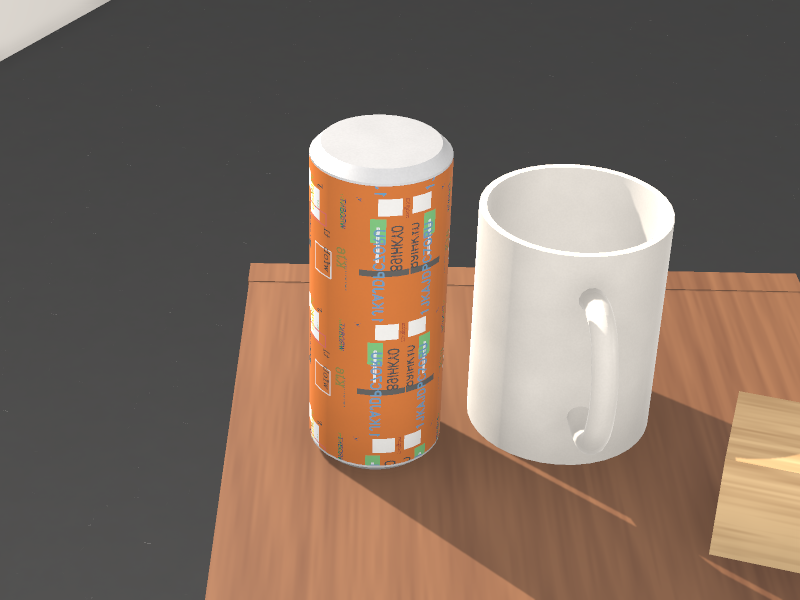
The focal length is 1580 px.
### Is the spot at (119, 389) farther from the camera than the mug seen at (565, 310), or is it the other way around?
The spot at (119, 389)

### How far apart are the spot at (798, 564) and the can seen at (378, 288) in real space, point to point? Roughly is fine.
0.2m

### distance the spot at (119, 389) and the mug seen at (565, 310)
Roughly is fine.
2.4m

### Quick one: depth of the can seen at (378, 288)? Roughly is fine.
0.6m

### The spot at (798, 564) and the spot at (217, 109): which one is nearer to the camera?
The spot at (798, 564)

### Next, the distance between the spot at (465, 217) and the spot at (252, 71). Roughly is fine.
0.9m

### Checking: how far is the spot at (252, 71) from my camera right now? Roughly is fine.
4.2m

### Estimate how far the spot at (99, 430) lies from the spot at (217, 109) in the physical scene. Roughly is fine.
1.4m

